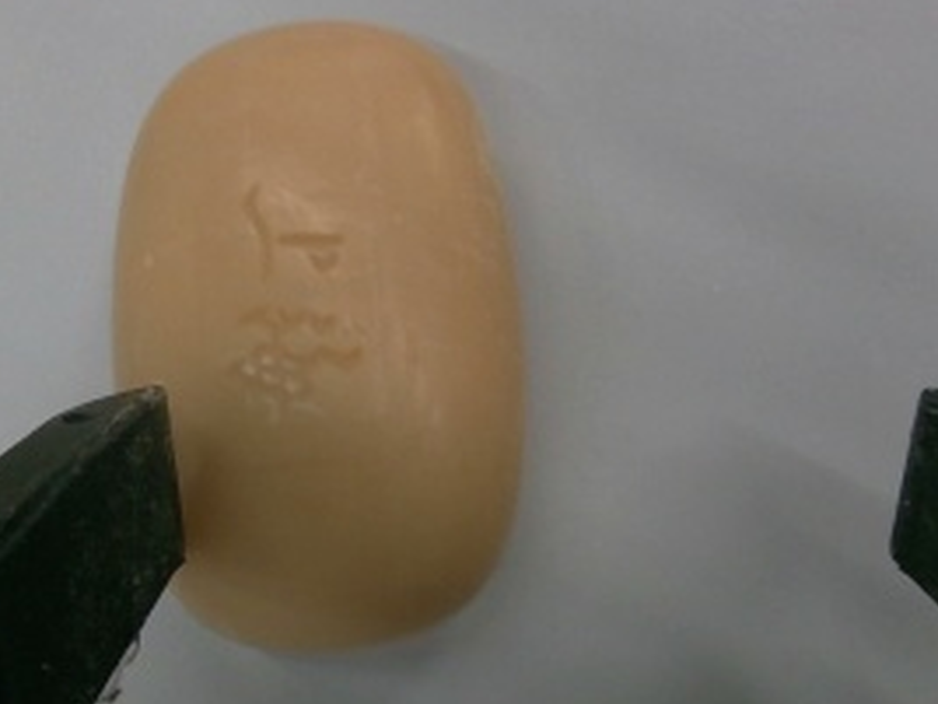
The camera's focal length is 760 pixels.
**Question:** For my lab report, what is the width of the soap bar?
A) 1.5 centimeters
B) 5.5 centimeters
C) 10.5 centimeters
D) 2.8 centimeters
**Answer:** B

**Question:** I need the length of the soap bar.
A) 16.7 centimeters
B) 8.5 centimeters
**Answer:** B

